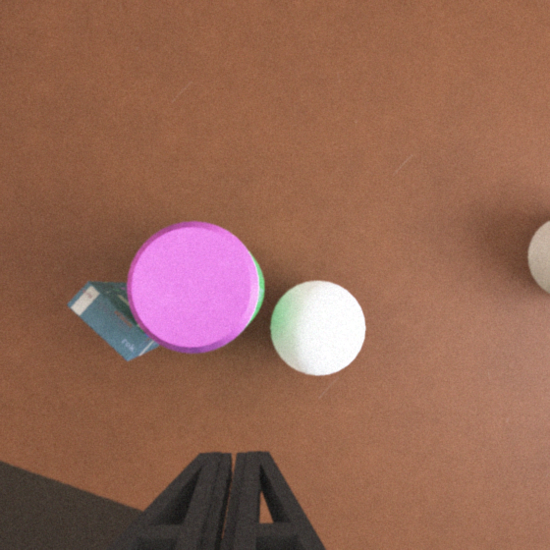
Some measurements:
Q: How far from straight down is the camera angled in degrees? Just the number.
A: 2
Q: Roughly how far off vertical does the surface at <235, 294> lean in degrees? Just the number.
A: 90
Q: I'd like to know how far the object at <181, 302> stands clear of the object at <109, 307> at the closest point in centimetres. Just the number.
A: 0.9
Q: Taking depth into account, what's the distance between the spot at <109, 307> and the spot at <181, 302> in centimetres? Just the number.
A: 6.3
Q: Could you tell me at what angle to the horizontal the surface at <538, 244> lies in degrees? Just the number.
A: 87
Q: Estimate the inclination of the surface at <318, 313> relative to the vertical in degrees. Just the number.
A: 69
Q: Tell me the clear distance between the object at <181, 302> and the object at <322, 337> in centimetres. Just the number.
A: 1.1
